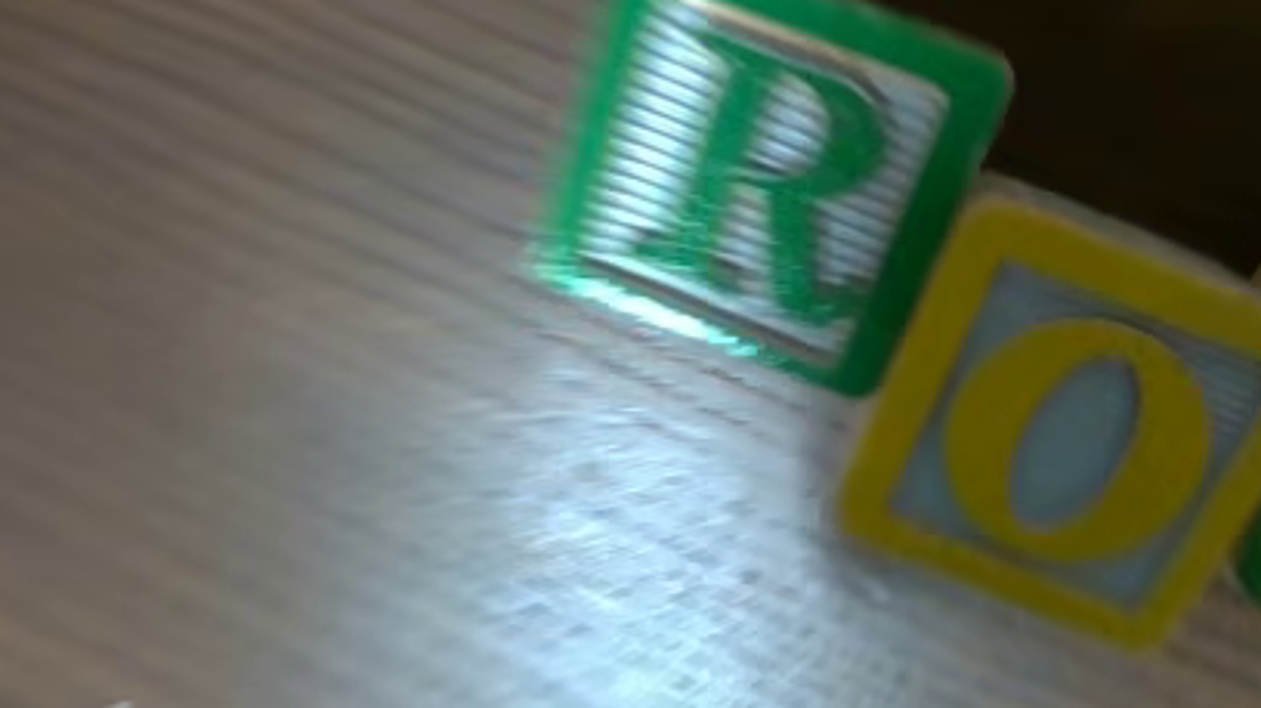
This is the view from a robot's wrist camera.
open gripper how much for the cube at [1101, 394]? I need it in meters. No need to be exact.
approx. 0.03 m
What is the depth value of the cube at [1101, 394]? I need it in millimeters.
approx. 76 mm
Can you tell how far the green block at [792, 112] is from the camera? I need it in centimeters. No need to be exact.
approx. 7 cm
